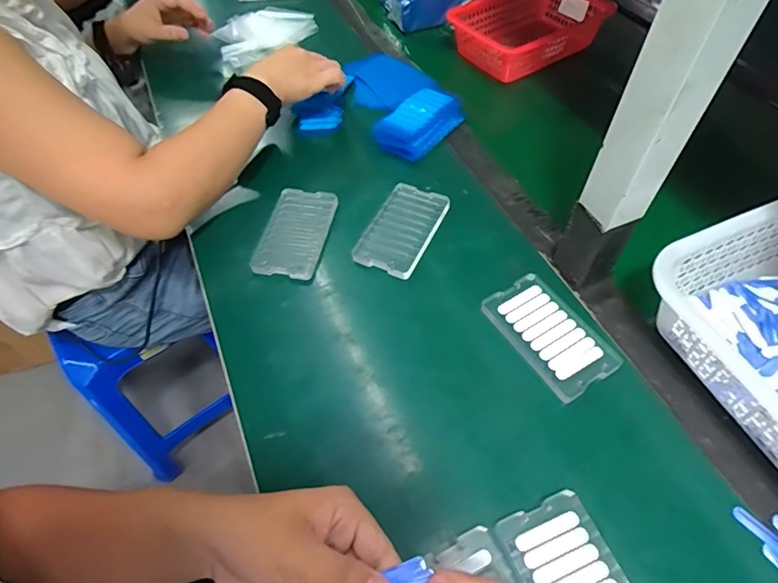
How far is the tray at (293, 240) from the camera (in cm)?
54.5
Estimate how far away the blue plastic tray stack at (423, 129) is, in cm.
63.6
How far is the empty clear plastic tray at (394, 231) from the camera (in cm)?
54.3
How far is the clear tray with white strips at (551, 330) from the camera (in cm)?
45.9
